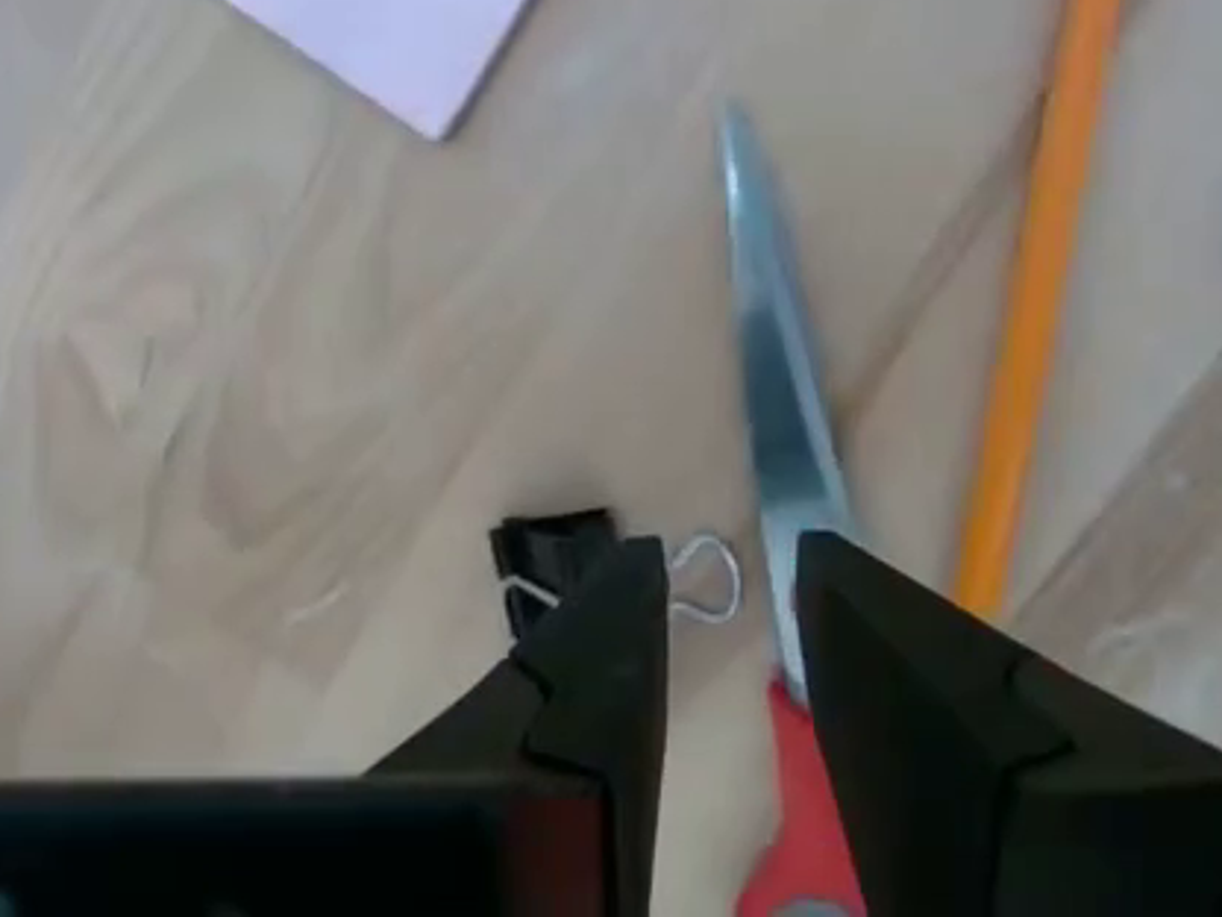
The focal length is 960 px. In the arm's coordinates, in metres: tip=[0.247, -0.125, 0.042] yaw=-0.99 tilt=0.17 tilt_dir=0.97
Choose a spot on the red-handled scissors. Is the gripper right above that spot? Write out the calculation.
Red-handled scissors: pixel (771, 362)
Spot straight below the gripper: (713, 447)
Offset right in the picture ~ 0.009 m
Offset up in the picture ~ 0.016 m
Picture right, in the arm's axes = (cos(yaw), sin(yaw)) = (cos(-0.99), sin(-0.99)) = (0.549, -0.836)
Picture up, in the arm's axes = (-sin(yaw), cos(yaw)) = (0.836, 0.549)
Move = offset right * picture right + offset up * picture up = 0.009 * (0.549, -0.836) + 0.016 * (0.836, 0.549) = (0.018, 0.001) m
New position = tip + move = (0.247, -0.125) + (0.018, 0.001) = (0.265, -0.124) m
Distance to move = sqrt(0.018**2 + 0.001**2) = 0.018 m
Lined up (within 0.02 m)? 0.018 < 0.02, so yes
